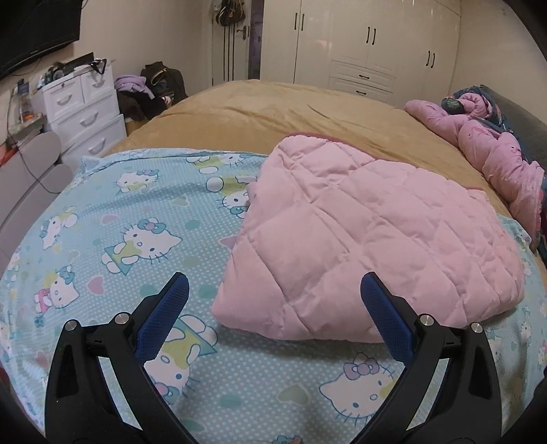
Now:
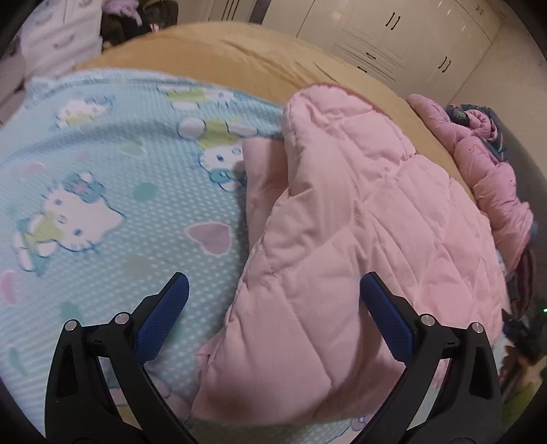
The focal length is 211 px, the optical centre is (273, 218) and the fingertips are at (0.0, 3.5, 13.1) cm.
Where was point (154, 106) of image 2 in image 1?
[188, 173]
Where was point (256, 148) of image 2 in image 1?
[253, 189]
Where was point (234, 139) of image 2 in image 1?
[243, 187]
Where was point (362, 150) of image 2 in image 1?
[314, 173]
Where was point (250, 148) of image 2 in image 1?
[250, 189]
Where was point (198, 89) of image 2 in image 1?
[215, 156]
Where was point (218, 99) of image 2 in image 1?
[229, 161]
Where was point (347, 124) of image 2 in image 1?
[305, 160]
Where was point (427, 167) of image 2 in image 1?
[377, 167]
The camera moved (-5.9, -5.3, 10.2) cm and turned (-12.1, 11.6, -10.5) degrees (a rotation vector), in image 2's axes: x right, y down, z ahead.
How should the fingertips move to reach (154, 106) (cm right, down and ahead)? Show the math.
In image 1: (188, 173)
Lens distortion: too large to triangulate
Depth by eye ≈ 20.1 cm
Right of the camera ≈ -14.5 cm
Down from the camera ≈ -13.6 cm
Offset = (right, down, depth) − fingertips = (-14.5, -13.6, 20.1) − (0.0, 3.5, 13.1) = (-14.5, -17.1, 7.0) cm
Is that point where the fingertips would close? no
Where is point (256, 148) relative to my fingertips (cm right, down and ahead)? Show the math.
In image 1: (253, 189)
Lens distortion: small
Corrected for the turn = (253, 189) rotated by (12.1, -11.6, 10.5) degrees = (217, 132)
Disparity in x = 217 − 256 = -39 px
Pixels from centre = 217 − 273 = -56 px
Depth = (focal length × move right − pixels from centre × move ahead) / disparity = (211 × (-5.9) − (-56) × 10.2) / (-39) = (-1244.9 − (-571.2)) / (-39) = -673.7 / (-39) = 17.3 cm
Right of the camera ≈ -1.4 cm
Down from the camera ≈ -6.0 cm
Offset = (right, down, depth) − fingertips = (-1.4, -6.0, 17.3) − (0.0, 3.5, 13.1) = (-1.4, -9.5, 4.2) cm
Is that point where the fingertips would close? no
